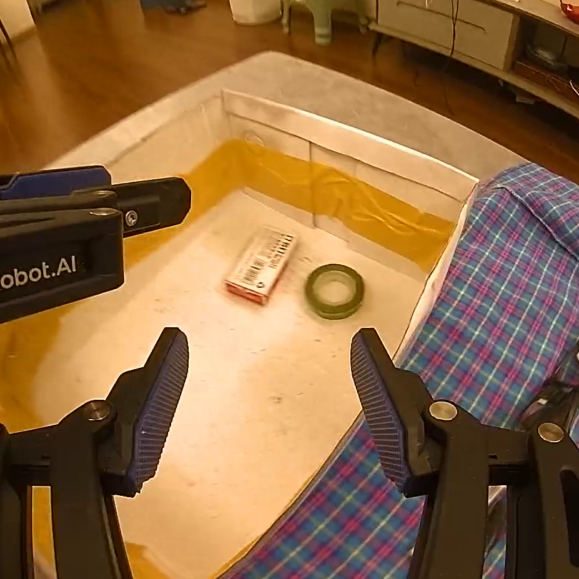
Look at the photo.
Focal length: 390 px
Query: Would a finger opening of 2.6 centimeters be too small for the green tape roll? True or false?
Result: true
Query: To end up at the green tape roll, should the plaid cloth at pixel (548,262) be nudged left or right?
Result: left
